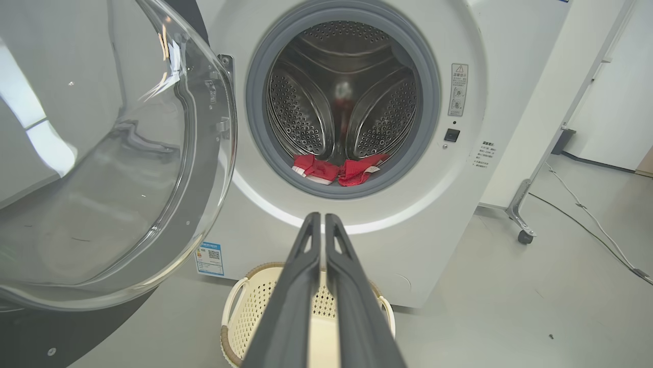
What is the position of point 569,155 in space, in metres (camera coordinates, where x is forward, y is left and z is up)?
(2.252, -2.281, 0.387)

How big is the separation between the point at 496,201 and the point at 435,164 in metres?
0.826

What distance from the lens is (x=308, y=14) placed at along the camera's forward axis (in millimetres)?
352

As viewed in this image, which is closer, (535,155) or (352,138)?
(352,138)

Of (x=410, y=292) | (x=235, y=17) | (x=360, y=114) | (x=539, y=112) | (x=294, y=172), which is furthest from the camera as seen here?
(x=539, y=112)

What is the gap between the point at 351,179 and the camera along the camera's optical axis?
48.9 centimetres

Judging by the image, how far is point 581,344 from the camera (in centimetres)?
59.1

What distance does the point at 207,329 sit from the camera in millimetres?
509

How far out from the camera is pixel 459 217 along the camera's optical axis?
0.463 meters

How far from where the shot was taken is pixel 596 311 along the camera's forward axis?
69.0cm

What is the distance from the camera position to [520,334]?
60.2cm

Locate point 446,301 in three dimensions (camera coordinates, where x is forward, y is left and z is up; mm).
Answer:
(659, -318, -281)

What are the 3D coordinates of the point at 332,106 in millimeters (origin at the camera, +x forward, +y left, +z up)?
(726, -17, 261)

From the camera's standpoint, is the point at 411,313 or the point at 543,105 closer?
the point at 411,313

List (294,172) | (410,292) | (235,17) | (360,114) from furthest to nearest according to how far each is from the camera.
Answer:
1. (360,114)
2. (410,292)
3. (294,172)
4. (235,17)

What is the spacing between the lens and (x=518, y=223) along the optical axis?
3.237ft

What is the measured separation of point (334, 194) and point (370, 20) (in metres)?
0.276

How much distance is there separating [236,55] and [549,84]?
1023 millimetres

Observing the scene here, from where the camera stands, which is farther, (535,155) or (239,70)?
(535,155)

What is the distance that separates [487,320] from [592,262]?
0.657 meters

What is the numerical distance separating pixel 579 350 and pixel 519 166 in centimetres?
65.3

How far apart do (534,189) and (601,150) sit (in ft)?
4.591

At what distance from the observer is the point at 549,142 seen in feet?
3.019
